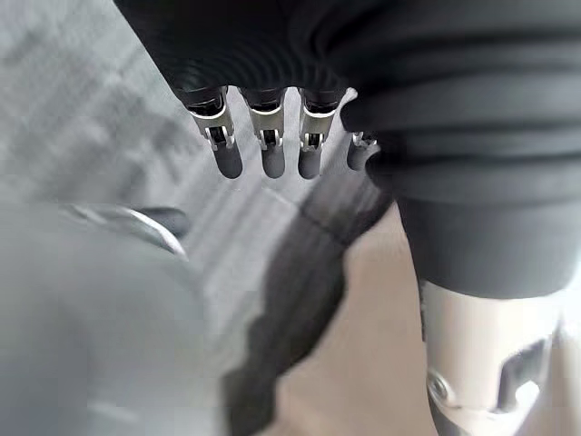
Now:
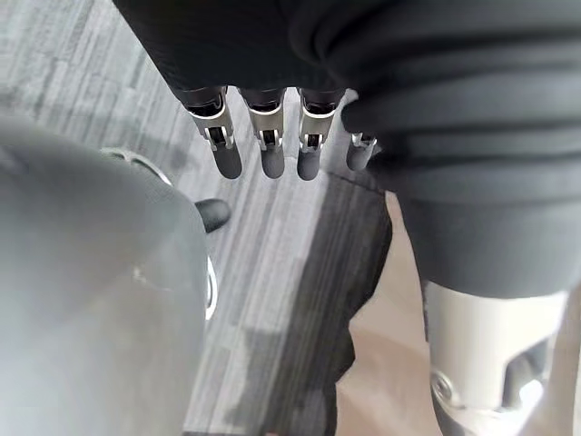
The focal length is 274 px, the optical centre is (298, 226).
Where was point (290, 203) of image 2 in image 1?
[241, 232]
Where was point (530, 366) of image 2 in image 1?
on the gripper
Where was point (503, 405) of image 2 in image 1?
on the gripper
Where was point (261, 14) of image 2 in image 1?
on the gripper
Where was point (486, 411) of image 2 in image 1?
on the gripper
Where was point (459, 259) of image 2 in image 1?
on the gripper
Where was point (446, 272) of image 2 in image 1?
on the gripper
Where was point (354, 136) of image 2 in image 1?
on the gripper
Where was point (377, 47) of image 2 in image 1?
on the gripper
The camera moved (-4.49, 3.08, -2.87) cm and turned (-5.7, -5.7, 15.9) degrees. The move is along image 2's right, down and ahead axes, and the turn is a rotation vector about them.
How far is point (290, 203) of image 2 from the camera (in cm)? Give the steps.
Same point in image 1: (241, 232)
Lens distortion: small
Corrected for the turn = (241, 232) rotated by (5.7, 5.7, -15.9) degrees = (269, 217)
Disparity in x = 269 - 290 = -21 px
Pixels from centre = 269 - 298 = -29 px
Depth = (focal length × move right - pixels from centre × move ahead) / disparity = (274 × (-4.49) - (-29) × (-2.87)) / (-21) = (-1230.26 - 83.23) / (-21) = -1313.49 / (-21) = 62.5 cm
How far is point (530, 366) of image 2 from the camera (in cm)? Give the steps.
Same point in image 1: it moves with the camera, so can't triangulate
Depth by eye ≈ 5.9 cm
